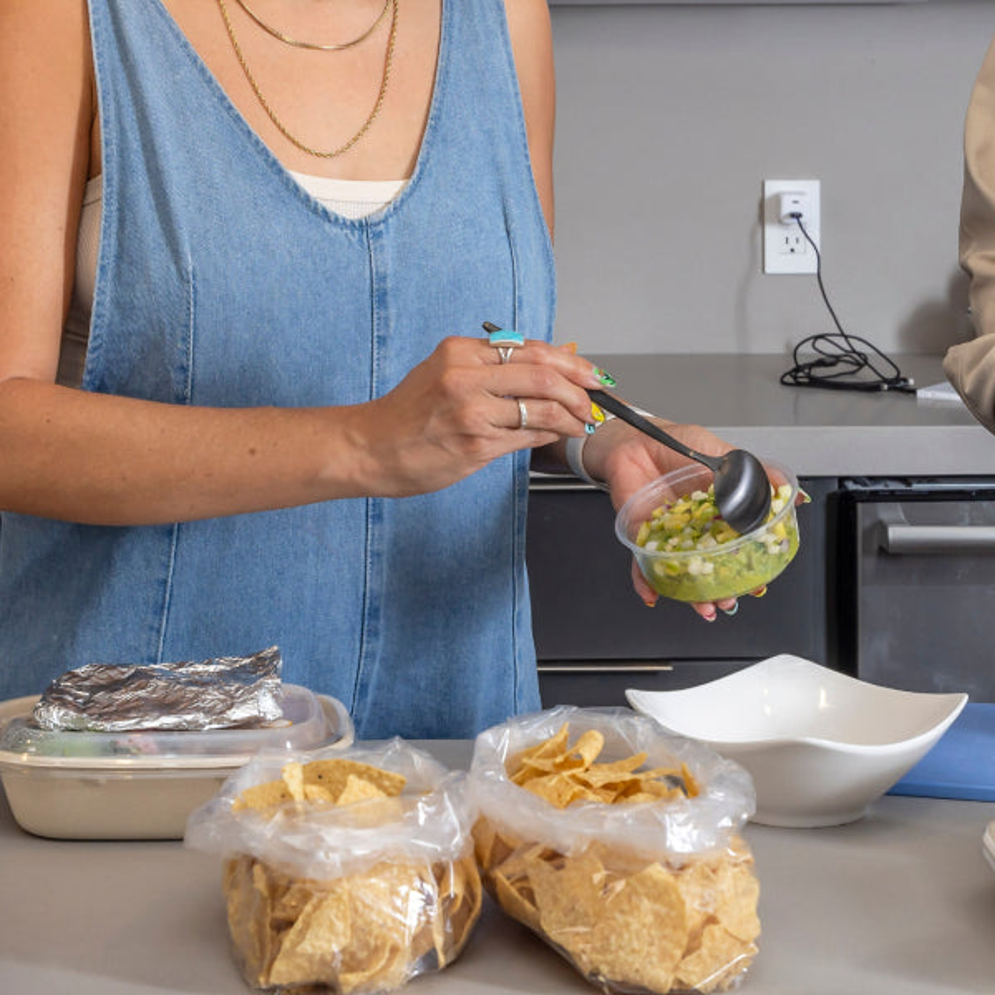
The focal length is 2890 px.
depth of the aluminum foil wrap Around 1.68 meters
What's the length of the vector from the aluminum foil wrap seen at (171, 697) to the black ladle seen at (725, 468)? Around 0.39 meters
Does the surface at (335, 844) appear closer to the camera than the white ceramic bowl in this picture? Yes
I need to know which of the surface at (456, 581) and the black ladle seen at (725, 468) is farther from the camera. The surface at (456, 581)
